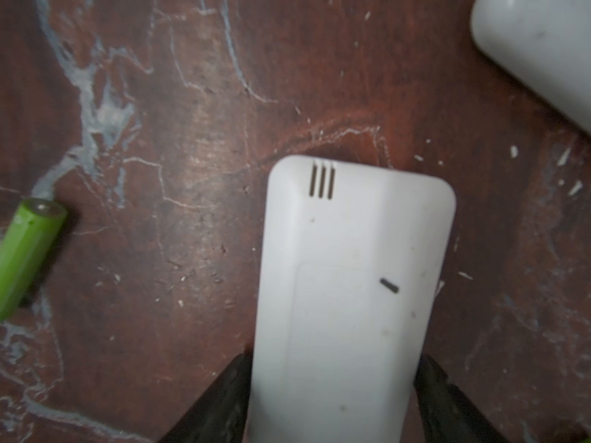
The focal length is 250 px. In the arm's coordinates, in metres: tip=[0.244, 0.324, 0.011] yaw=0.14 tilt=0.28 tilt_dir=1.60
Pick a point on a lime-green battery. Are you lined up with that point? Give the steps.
Lime-green battery: at (40, 216)
Going straight down, the gripper lands at: (326, 366)
Gap right in the picture ≈ -0.088 m
Gap up in the picture ≈ 0.056 m
Picture right, in the arm's axes = (cos(yaw), sin(yaw)) = (cos(0.14), sin(0.14)) = (0.990, 0.140)
Picture up, in the arm's axes = (-sin(yaw), cos(yaw)) = (-0.140, 0.990)
Move = gap right * picture right + gap up * picture up = -0.088 * (0.990, 0.140) + 0.056 * (-0.140, 0.990) = (-0.095, 0.043) m
Target = tip + move = (0.244, 0.324) + (-0.095, 0.043) = (0.149, 0.367) m
Distance to move = sqrt((-0.095)^2 + 0.043^2) = 0.104 m
Lined up (within 0.02 m)? 0.104 >= 0.02, so no
